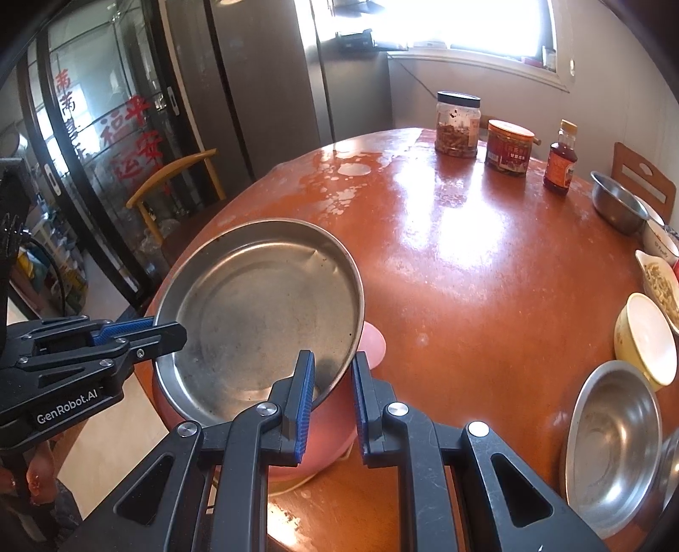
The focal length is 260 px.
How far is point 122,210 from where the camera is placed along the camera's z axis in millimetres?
1106

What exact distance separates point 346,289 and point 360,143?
0.532m

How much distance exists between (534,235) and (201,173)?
1.755m

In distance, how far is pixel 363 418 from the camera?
7.8 centimetres

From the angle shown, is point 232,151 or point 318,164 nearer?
point 318,164

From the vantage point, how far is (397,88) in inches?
41.02

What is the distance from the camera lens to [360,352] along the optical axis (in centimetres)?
12.2

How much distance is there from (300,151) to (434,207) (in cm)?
78.3

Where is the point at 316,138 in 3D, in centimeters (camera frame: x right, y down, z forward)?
(-6.9, -55.1, 83.5)

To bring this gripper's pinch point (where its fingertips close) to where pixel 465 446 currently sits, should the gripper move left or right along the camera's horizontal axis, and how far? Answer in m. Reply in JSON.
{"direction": "right", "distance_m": 0.039}

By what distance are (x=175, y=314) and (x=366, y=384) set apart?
0.142 meters

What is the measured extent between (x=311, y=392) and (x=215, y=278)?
0.394 ft

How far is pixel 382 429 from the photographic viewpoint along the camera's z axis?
2.96 inches

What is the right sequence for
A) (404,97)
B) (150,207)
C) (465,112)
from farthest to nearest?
(150,207) > (404,97) > (465,112)

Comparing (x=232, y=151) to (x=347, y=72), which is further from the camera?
(x=232, y=151)

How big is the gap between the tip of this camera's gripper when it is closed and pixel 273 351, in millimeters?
41

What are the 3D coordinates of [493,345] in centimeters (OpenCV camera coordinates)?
(13.7, 4.7, 19.3)

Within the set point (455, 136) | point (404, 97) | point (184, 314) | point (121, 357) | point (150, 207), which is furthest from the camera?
point (150, 207)

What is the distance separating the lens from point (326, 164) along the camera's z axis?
1.558ft

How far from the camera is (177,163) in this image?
3.013 feet

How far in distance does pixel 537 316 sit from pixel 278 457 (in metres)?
0.257

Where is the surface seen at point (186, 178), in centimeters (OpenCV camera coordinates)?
(-98.6, -73.5, 141.4)

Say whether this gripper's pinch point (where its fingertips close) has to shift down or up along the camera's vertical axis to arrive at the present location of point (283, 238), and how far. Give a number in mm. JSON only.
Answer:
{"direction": "up", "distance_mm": 72}

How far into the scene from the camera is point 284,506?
132mm

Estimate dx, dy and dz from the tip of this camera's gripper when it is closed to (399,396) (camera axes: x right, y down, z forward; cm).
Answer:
(4.7, 4.2, 5.0)

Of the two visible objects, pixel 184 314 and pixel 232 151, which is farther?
pixel 232 151

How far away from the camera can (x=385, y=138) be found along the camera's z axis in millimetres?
569
